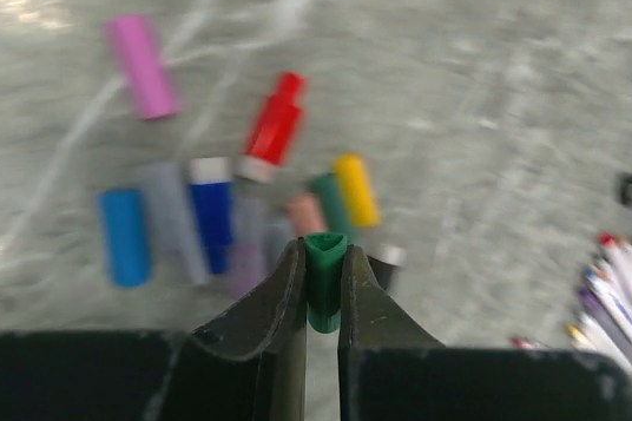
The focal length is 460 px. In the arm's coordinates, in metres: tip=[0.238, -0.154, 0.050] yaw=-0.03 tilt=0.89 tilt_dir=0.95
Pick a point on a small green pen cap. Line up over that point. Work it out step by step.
Small green pen cap: pixel (323, 289)
Going straight down, the gripper lands at: (283, 232)
Gap right in the image ~ -0.011 m, ignoring height (the point only appears right of the landing spot because of the viewpoint)
Gap up in the image ~ -0.005 m
Image right, in the arm's axes = (cos(yaw), sin(yaw)) = (cos(-0.03), sin(-0.03)) = (1.000, -0.030)
Image up, in the arm's axes = (-sin(yaw), cos(yaw)) = (0.030, 1.000)
Move = gap right * image right + gap up * image up = -0.011 * (1.000, -0.030) + (-0.005) * (0.030, 1.000) = (-0.011, -0.005) m
Target = tip + move = (0.238, -0.154) + (-0.011, -0.005) = (0.227, -0.159) m
Length of the move = sqrt((-0.011)**2 + (-0.005)**2) = 0.012 m
Lined up already (within 0.02 m)? 0.012 < 0.02, so yes
